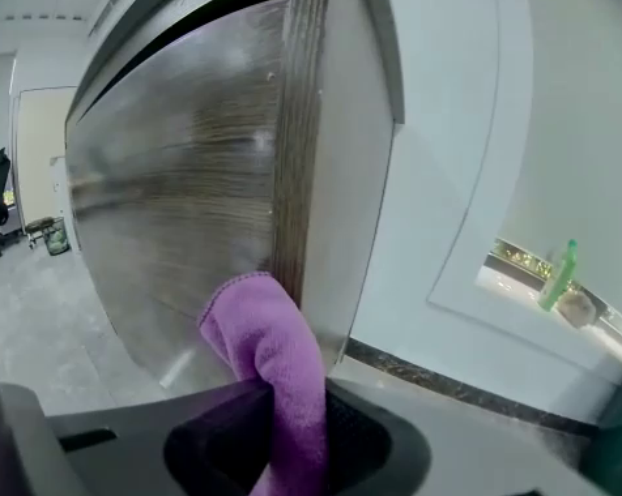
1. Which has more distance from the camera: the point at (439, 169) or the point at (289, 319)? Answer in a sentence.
Looking at the point at (289, 319) and the point at (439, 169), the one further back is the point at (439, 169).
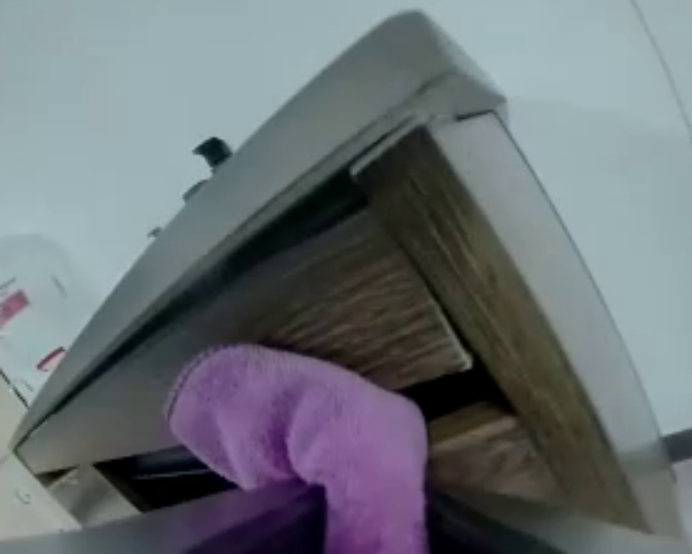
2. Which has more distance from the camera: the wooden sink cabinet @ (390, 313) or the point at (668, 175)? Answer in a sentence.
Looking at the point at (668, 175) and the wooden sink cabinet @ (390, 313), the one further back is the point at (668, 175).
